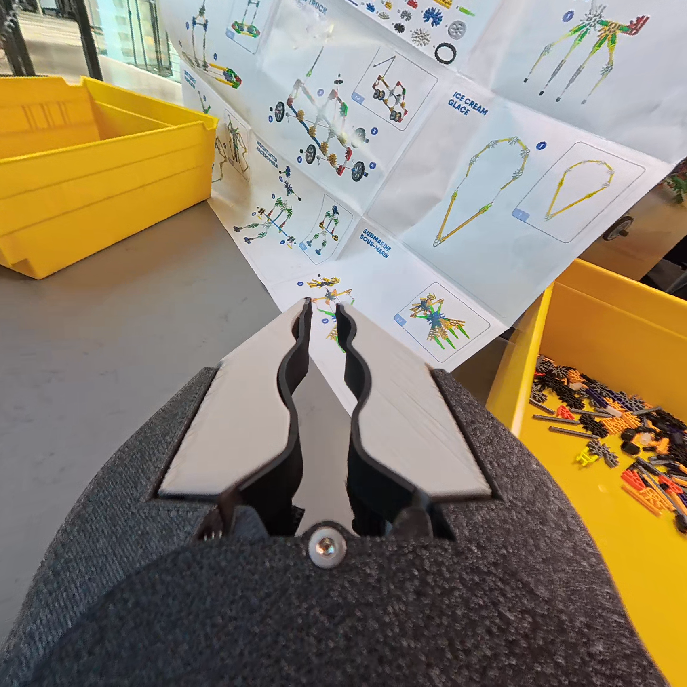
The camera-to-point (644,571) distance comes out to 0.214 m.
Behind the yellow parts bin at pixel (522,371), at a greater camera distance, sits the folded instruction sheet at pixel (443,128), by 0.124 m.
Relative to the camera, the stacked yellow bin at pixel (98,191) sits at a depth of 0.291 m.
